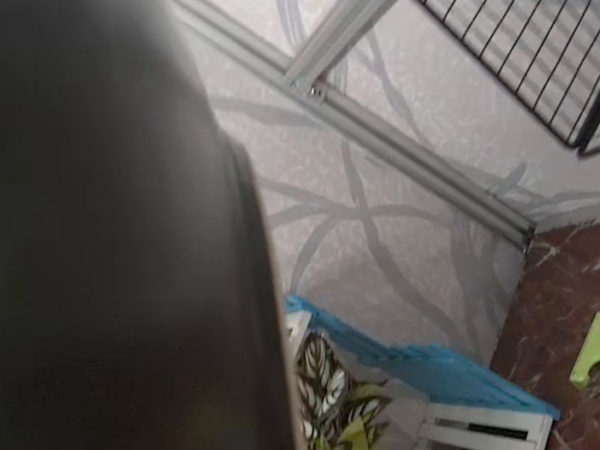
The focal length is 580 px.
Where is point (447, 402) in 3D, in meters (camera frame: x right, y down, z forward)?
(0.197, 0.227, 0.771)

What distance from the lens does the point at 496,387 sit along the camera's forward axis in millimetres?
627

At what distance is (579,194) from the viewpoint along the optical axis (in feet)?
2.521

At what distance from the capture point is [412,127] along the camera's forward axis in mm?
796

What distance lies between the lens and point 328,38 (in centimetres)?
66.5

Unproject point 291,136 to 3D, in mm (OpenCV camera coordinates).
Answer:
(-15, -105, 796)

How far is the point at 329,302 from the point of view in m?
0.781

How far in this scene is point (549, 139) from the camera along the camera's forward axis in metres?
0.712

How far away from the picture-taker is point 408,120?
78.4 centimetres

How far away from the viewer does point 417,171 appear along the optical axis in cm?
83.0

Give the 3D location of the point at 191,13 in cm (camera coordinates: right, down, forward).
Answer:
(-13.8, -23.9, 75.2)

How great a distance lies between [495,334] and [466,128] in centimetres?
25.8

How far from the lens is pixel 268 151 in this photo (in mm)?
783
